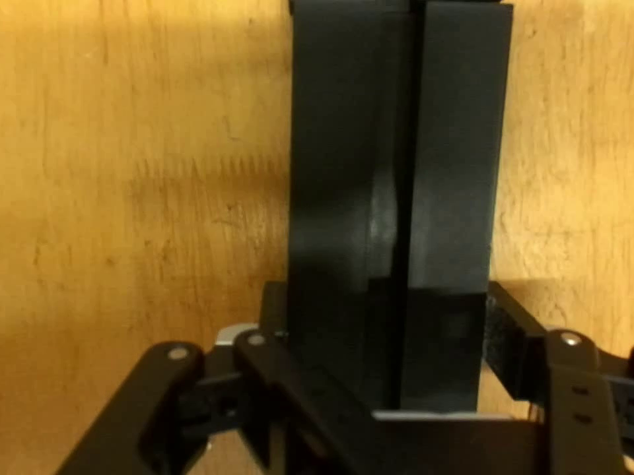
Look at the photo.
Q1. how far the black bar at x=337, y=178 from the point at x=595, y=443
A: 42mm B: 20mm C: 88mm D: 9mm
A1. C

Q2. What depth would a depth sensor at the camera report for the black bar at x=337, y=178?
A: 141mm B: 546mm C: 278mm
A2. A

Q3. how far away is the point at x=530, y=431 from the camera in this shot
A: 48mm B: 94mm C: 13mm D: 25mm
A3. B

